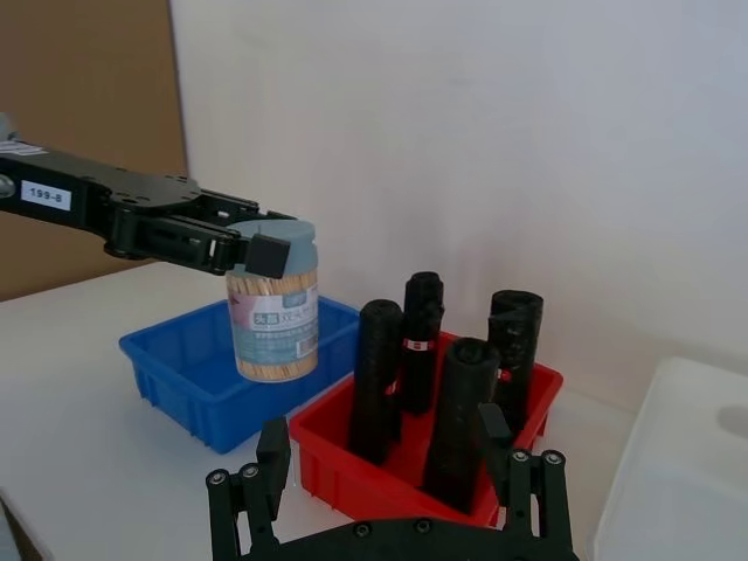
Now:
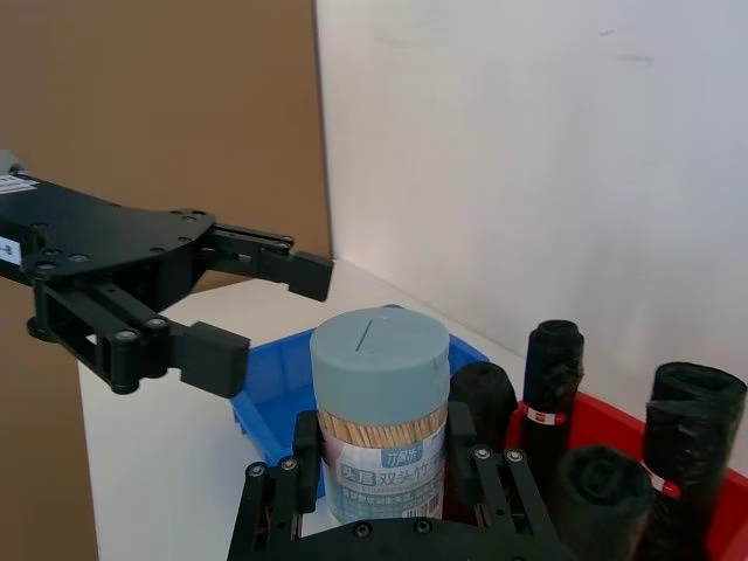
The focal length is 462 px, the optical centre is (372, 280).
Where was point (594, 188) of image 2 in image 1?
[437, 177]
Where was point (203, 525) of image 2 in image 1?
[137, 482]
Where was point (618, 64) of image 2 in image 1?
[450, 85]
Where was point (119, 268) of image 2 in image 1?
[171, 209]
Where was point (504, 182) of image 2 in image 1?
[367, 173]
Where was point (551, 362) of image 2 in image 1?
[423, 301]
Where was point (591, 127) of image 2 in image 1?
[434, 131]
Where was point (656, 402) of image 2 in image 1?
[494, 316]
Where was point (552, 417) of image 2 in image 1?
[425, 344]
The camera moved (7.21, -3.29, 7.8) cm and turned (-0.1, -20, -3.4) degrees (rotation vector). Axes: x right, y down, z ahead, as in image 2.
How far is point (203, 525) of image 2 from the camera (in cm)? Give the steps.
Same point in image 1: (137, 482)
Lens distortion: small
With the camera's turn undone = (137, 482) rotated by (0.1, 20, 3.4) degrees = (306, 451)
Parallax in x = 306 - 203 = 103 px
Pixels from centre = 306 - 372 = -66 px
Depth = (focal length · move right - pixels from centre · move ahead) / parallax = (462 · 7.21 - (-66) · 7.8) / 103 = (3331.02 - (-514.8)) / 103 = 3845.82 / 103 = 37.3 cm
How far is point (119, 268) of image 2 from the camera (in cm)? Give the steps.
Same point in image 1: (171, 209)
Lens distortion: small
With the camera's turn undone = (171, 209) rotated by (0.1, 20, 3.4) degrees = (348, 208)
Parallax in x = 348 - 119 = 229 px
Pixels from centre = 348 - 372 = -24 px
Depth = (focal length · move right - pixels from centre · move ahead) / parallax = (462 · 7.21 - (-24) · 7.8) / 229 = (3331.02 - (-187.2)) / 229 = 3518.22 / 229 = 15.4 cm
